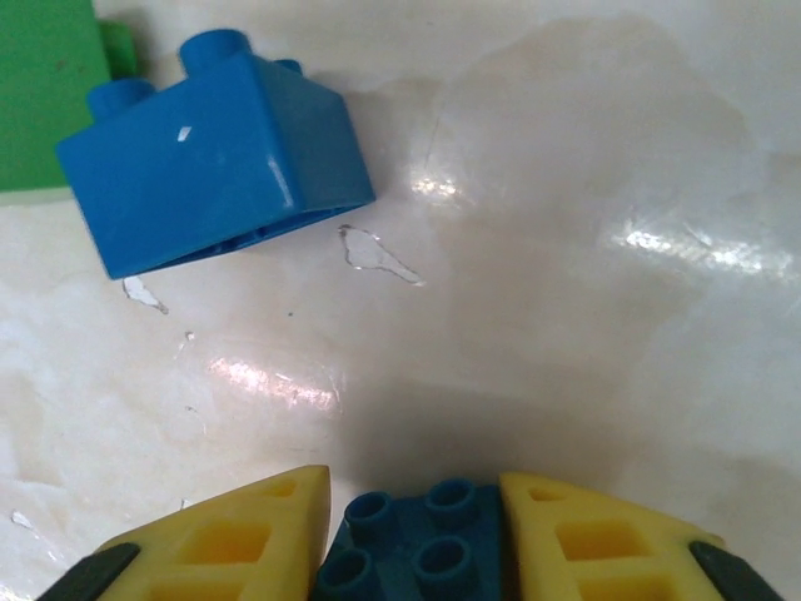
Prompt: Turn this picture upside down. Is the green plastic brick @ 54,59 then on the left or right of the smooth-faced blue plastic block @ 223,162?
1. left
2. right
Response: 2. right

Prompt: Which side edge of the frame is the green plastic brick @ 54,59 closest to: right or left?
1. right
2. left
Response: 2. left

